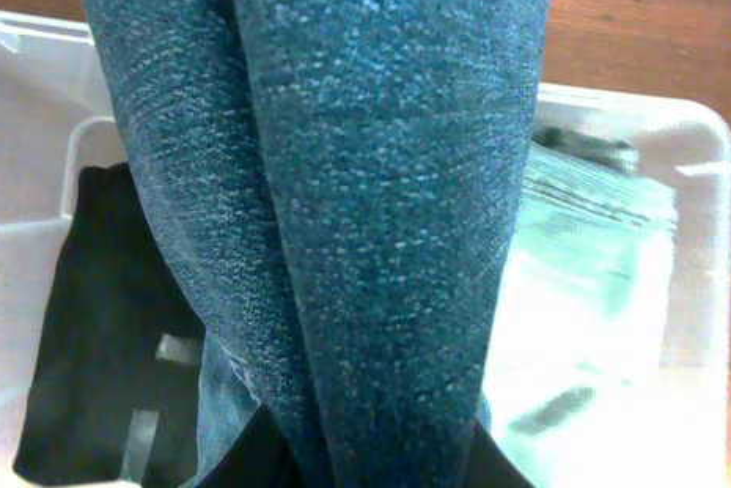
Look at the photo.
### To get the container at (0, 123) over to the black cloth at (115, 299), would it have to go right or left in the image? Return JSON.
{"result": "right"}

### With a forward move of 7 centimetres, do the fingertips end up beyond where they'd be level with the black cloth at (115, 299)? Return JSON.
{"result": false}

